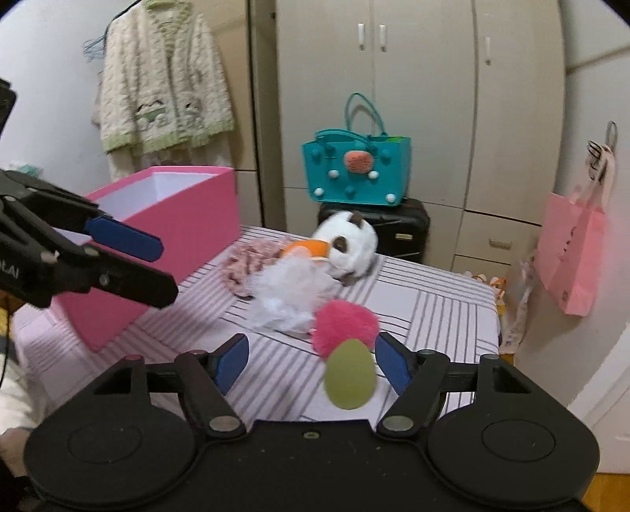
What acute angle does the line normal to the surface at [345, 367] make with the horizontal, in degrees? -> 40
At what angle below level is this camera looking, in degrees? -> 30
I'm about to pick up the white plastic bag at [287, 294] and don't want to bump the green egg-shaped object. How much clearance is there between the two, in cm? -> 4.4
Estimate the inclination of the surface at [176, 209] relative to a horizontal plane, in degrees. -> 89
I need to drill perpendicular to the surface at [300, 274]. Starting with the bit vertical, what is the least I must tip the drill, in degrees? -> 51
